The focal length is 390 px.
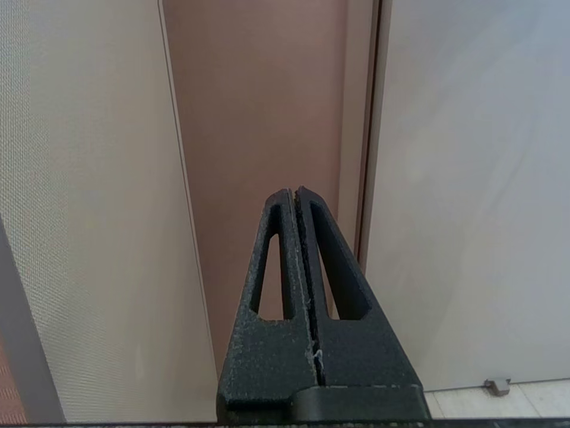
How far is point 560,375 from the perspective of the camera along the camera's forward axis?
864 mm

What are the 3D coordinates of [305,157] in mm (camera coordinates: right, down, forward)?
(30, -88, 607)

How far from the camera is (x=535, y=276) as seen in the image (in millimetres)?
719

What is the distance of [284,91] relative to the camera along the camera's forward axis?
1.821 ft

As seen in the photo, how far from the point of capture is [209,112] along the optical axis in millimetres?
557

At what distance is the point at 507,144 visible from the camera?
23.32 inches

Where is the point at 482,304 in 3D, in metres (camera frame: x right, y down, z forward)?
(0.367, 0.168, 0.742)

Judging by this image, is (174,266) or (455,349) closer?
(174,266)

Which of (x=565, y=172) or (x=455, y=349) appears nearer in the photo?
(x=565, y=172)

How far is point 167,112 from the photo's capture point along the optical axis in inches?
16.52

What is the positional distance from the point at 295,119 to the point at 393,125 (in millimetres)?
140

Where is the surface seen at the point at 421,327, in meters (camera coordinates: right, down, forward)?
(0.261, 0.219, 0.760)

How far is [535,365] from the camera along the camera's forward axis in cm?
84.0

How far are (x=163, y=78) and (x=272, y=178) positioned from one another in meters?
0.26

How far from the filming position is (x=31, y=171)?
0.16 m

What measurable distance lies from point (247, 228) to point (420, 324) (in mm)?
387

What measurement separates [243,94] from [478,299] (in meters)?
0.56

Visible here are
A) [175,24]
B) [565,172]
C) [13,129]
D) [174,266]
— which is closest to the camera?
[13,129]

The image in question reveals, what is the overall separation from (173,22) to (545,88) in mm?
516

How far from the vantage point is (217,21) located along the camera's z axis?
1.650ft

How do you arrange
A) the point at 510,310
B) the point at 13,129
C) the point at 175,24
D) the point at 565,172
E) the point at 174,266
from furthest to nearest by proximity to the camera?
the point at 510,310, the point at 565,172, the point at 175,24, the point at 174,266, the point at 13,129

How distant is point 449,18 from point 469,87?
9.7 centimetres

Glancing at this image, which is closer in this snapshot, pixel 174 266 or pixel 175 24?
pixel 174 266
